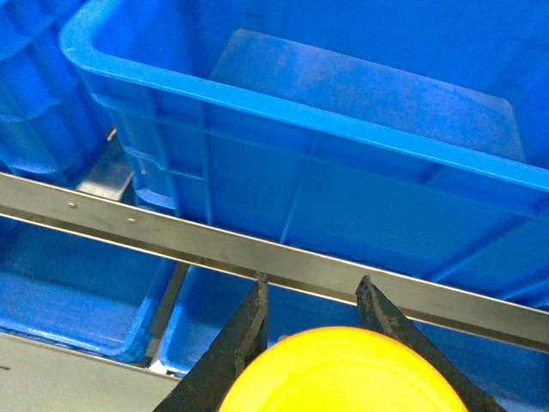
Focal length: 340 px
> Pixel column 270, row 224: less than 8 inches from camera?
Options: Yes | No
No
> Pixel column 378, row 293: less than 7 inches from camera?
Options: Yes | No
Yes
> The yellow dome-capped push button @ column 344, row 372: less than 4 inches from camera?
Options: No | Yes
Yes
